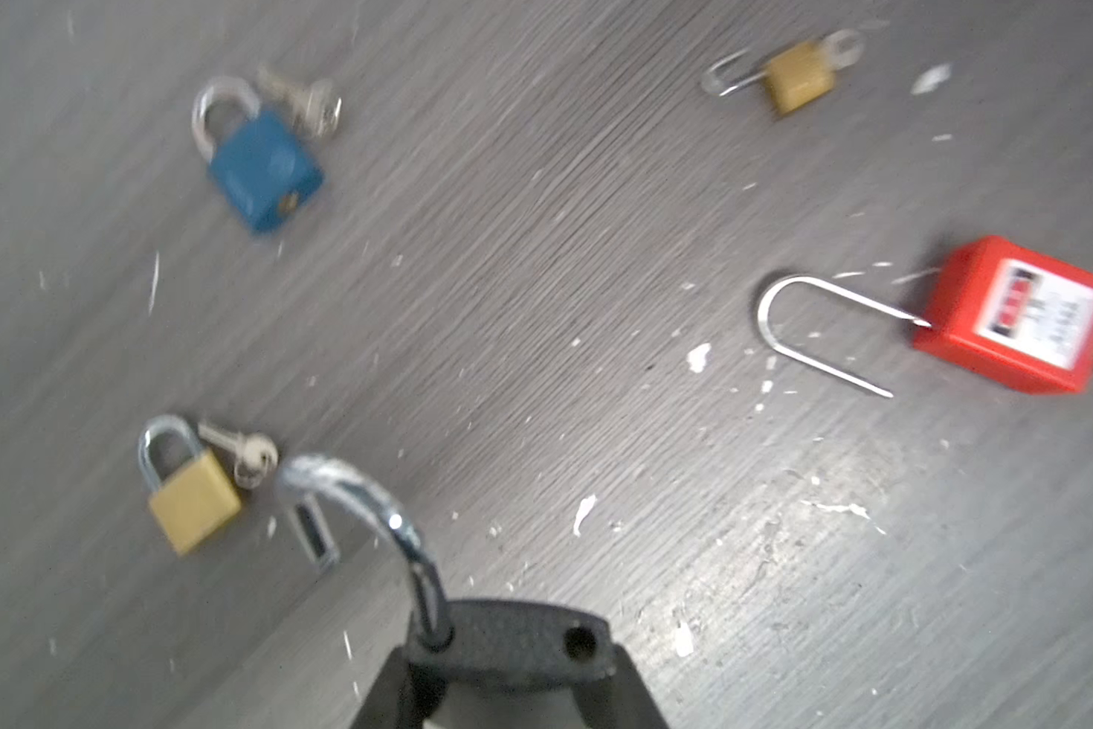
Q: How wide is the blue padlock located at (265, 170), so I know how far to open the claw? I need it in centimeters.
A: Best guess: 3.6 cm.
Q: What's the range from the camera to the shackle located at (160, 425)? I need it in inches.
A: Looks like 8.7 in.
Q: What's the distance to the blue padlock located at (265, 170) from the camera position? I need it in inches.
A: It's roughly 8.2 in from the lens.
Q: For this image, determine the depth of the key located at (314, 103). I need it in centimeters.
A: Approximately 21.7 cm.
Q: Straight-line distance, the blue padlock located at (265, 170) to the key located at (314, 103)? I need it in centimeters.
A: My estimate is 3.6 cm.
